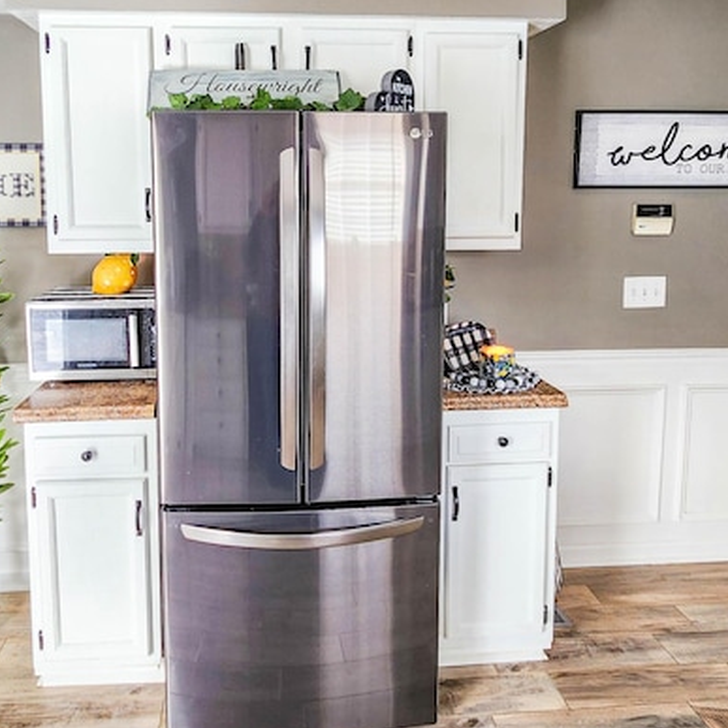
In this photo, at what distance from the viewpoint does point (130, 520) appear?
2251 mm

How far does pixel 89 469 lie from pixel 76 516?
6.0 inches

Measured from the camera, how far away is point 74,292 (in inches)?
96.0

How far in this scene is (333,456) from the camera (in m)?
2.03

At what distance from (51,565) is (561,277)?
7.04 ft

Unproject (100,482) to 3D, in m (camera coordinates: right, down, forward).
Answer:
(-0.81, 0.36, 2.21)

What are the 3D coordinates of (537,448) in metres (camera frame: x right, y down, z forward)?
(0.55, 0.26, 2.42)

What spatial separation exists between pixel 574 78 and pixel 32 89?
6.94ft

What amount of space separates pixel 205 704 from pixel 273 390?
3.01 feet

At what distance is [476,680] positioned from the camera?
2.51 meters

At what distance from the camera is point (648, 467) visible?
3.19 metres

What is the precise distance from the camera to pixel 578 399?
3076mm

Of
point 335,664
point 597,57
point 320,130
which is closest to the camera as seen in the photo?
point 320,130

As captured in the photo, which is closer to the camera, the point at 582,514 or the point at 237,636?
the point at 237,636

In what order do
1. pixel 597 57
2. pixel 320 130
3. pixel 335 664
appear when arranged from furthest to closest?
1. pixel 597 57
2. pixel 335 664
3. pixel 320 130

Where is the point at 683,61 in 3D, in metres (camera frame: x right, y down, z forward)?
(1.28, -1.22, 2.84)

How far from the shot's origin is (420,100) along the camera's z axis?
7.87 feet

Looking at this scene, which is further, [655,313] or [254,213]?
[655,313]

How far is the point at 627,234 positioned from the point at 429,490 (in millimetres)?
1517

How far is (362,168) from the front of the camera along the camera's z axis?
1.86 m

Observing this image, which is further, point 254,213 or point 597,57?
point 597,57

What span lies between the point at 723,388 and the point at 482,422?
139 centimetres

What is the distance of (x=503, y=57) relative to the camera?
94.7 inches
